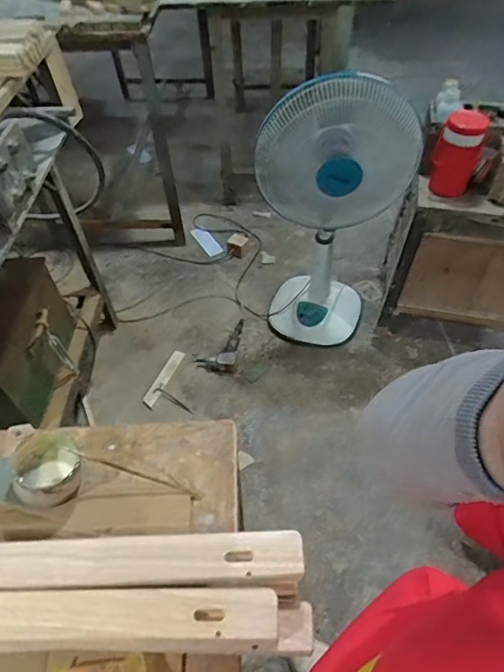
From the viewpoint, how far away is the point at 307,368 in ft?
5.710

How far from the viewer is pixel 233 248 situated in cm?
221.0

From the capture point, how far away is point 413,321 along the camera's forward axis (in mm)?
1840

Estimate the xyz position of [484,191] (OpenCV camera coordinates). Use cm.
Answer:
(72.7, -45.3, 146.0)

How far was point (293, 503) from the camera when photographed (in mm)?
1425

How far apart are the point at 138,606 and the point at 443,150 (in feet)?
4.721

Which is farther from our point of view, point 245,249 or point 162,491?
point 245,249

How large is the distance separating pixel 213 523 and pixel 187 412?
3.496 ft

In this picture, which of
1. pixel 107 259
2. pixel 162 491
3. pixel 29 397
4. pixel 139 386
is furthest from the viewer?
pixel 107 259

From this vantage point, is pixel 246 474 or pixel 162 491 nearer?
pixel 162 491

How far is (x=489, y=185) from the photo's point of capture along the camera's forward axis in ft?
4.734

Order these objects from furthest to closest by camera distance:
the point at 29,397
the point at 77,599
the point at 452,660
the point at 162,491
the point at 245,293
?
the point at 245,293, the point at 29,397, the point at 162,491, the point at 77,599, the point at 452,660

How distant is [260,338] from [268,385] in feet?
0.750

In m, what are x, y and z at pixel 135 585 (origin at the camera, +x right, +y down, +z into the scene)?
(-0.113, 0.244, 0.455)

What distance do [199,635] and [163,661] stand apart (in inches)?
3.88

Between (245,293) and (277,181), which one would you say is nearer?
(277,181)

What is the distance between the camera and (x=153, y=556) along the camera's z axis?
470 millimetres

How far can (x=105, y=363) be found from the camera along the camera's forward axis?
1.797m

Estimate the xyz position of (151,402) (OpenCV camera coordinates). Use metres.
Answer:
(-0.358, 0.236, 1.655)

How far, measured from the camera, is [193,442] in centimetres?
65.9

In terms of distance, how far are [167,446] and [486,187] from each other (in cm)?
132.0

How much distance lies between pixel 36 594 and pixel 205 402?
47.11 inches

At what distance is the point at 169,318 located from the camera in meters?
1.953
